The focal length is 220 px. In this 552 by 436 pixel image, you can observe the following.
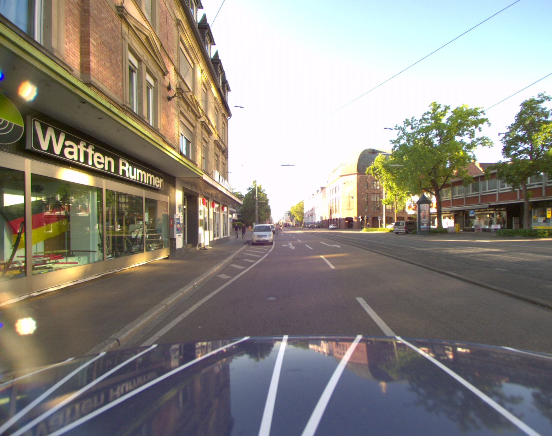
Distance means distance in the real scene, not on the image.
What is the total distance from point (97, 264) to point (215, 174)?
8.47 metres

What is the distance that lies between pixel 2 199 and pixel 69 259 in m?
1.86

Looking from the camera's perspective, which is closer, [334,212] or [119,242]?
[119,242]

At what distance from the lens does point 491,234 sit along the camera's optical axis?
2476 centimetres

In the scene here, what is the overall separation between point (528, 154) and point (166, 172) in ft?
101

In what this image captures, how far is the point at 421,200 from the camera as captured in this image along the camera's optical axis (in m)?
27.2

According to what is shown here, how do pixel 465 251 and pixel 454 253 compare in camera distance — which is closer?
pixel 454 253

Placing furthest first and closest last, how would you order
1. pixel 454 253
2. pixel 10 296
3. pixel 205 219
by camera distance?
1. pixel 205 219
2. pixel 454 253
3. pixel 10 296

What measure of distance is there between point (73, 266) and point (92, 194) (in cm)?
186

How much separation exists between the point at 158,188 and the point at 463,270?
1078cm

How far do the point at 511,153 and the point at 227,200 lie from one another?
27714 mm

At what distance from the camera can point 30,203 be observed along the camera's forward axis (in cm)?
516

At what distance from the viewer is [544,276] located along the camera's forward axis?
5526mm

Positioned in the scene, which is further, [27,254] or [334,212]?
[334,212]

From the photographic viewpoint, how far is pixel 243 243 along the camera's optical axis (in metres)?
19.0

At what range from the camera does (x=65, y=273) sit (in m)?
5.26

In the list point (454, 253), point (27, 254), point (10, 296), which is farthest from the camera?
point (454, 253)

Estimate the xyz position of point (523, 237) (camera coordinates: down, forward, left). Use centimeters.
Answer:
(177, 1894, -2278)

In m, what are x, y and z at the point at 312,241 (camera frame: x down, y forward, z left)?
(2.14, 19.35, -3.29)

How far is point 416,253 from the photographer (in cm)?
1025

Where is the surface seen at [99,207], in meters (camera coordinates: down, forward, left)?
(-0.26, 5.88, 4.55)

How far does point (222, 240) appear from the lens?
19166 mm

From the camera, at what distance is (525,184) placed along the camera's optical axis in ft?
66.6
